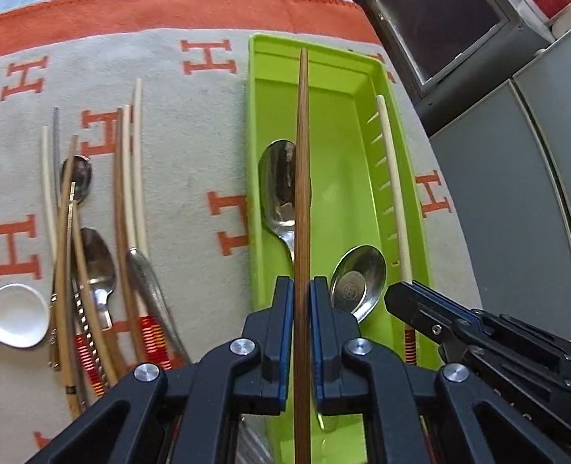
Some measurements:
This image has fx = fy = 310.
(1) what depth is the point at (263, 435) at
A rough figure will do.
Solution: Measured from the camera, the point at (263, 435) is 18 cm away.
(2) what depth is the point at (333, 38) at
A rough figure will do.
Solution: Measured from the camera, the point at (333, 38) is 29 cm away.
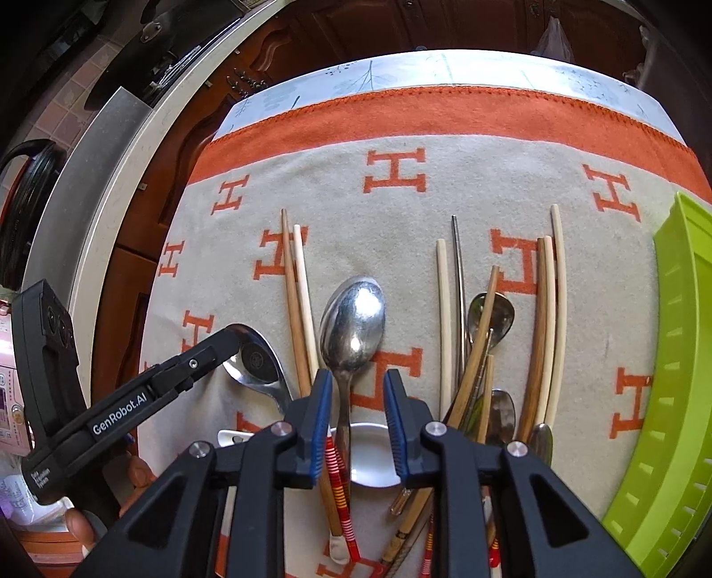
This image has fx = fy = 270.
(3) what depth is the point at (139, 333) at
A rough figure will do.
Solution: Measured from the camera, the point at (139, 333) is 31 cm away.
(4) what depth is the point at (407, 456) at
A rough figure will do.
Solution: Measured from the camera, the point at (407, 456) is 7 cm away.
